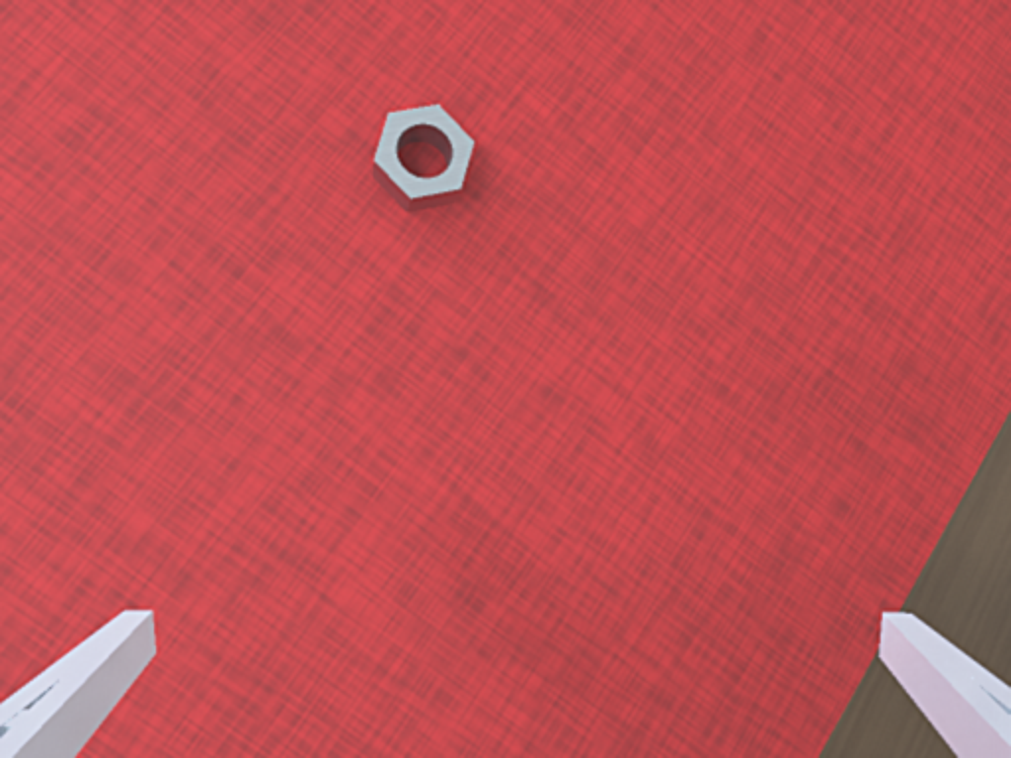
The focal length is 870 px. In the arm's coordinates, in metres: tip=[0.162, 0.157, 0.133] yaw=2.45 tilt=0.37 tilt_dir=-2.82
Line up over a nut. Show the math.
Nut: pixel (427, 133)
Where the gripper would land: (429, 563)
Offset right in the image ≈ -0.002 m
Offset up in the image ≈ 0.125 m
Image right, in the arm's axes = (cos(yaw), sin(yaw)) = (cos(2.45), sin(2.45)) = (-0.770, 0.638)
Image up, in the arm's axes = (-sin(yaw), cos(yaw)) = (-0.638, -0.770)
Move = offset right × image right + offset up × image up = -0.002 × (-0.770, 0.638) + 0.125 × (-0.638, -0.770) = (-0.078, -0.098) m
Target = tip + move = (0.162, 0.157) + (-0.078, -0.098) = (0.084, 0.059) m
Length of the move = √((-0.078)² + (-0.098)²) = 0.125 m
Already lined up (within 0.02 m)? 0.125 ≥ 0.02, so no
